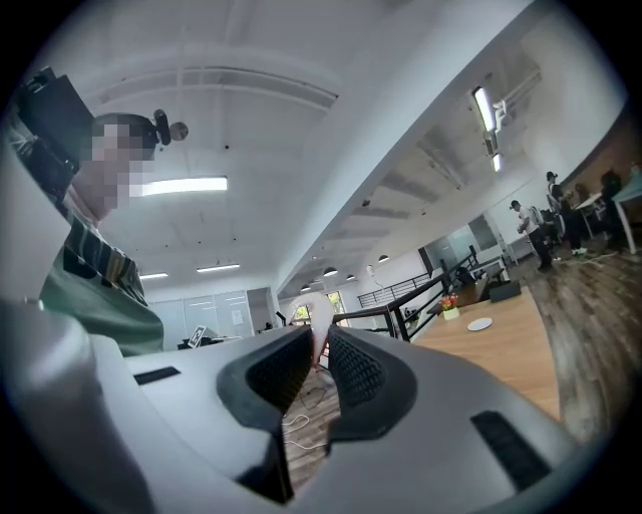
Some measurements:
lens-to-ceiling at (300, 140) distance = 2.13 meters
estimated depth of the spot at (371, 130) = 1.16 meters
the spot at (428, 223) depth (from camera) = 5.95 meters
